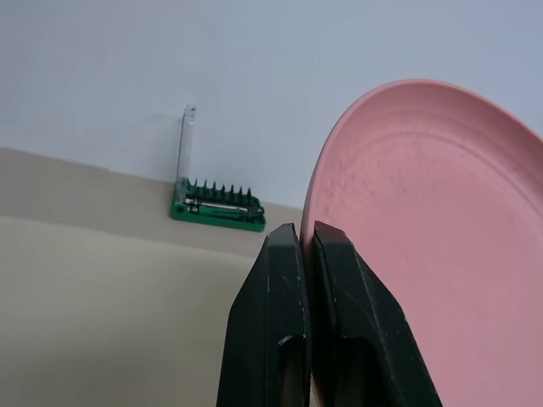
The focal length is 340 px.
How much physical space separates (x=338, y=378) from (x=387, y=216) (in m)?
0.090

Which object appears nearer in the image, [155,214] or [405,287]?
[405,287]

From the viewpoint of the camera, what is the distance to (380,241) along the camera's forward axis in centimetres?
13.4

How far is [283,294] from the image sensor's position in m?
0.066

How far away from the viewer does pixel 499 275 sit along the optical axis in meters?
0.157

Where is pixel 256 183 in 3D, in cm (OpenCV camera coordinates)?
(-2.8, -4.0, 61.4)

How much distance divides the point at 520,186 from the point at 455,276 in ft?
0.274

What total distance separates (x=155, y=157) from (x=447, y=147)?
491 mm

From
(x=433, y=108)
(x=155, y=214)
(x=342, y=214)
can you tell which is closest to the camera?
(x=342, y=214)

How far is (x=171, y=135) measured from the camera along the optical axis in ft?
1.808

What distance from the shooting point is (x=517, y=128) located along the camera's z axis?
0.174 m

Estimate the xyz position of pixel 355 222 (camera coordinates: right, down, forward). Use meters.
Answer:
(0.032, 0.007, 0.130)

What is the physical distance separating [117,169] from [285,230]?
1.817 feet

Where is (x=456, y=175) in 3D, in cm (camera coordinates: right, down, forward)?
(9.5, -1.5, 17.0)

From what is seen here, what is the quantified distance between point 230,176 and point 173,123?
0.133 m

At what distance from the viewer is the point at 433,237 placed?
14.7 cm

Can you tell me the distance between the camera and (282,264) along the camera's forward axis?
7.3 centimetres

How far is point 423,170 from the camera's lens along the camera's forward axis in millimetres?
160

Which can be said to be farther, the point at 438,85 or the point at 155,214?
the point at 155,214

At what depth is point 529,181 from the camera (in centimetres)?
18.5

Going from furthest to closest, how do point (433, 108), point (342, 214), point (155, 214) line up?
1. point (155, 214)
2. point (433, 108)
3. point (342, 214)

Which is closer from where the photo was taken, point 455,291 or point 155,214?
point 455,291
